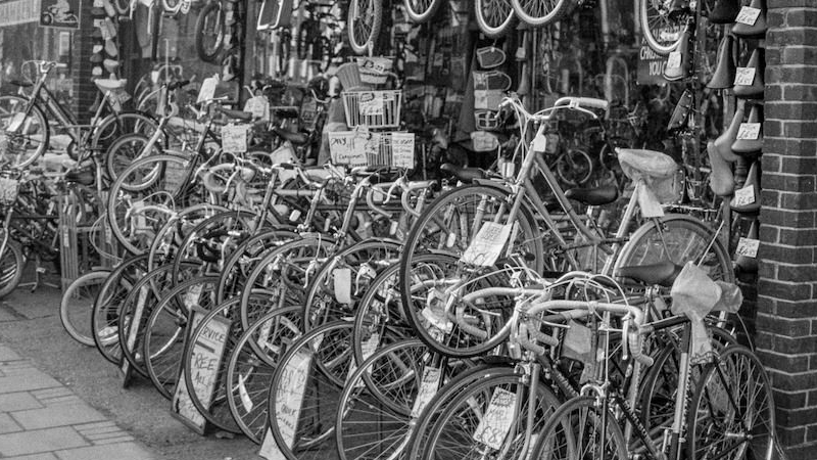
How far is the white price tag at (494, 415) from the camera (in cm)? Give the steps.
Edges: (512, 391), (485, 446)
True size ≈ 23.8 cm
Apparent size = √((512 − 485)² + (446 − 391)²) = 61 px
Focal length ≈ 1090 px
Distance from the camera = focal length × true size / apparent size = 1090 × 23.8 / 61 = 425.3 cm
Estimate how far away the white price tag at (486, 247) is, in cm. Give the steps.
Edges: (500, 223), (473, 267)
True size ≈ 24.0 cm
Apparent size = √((500 − 473)² + (267 − 223)²) = 52 px
Distance from the camera = focal length × true size / apparent size = 1090 × 24.0 / 52 = 503.1 cm
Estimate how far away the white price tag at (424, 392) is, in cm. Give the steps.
Edges: (431, 366), (415, 418)
True size ≈ 25.0 cm
Apparent size = √((431 − 415)² + (418 − 366)²) = 54 px
Distance from the camera = focal length × true size / apparent size = 1090 × 25.0 / 54 = 504.6 cm
